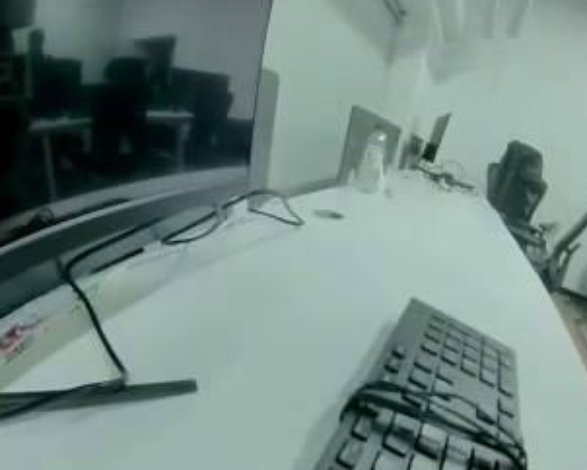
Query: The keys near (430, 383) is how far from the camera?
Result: Approximately 18.2 centimetres.
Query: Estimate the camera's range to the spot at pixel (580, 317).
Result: It's 188.9 centimetres away.
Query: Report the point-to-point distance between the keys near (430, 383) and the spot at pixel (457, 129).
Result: Around 300.6 centimetres, point to point.
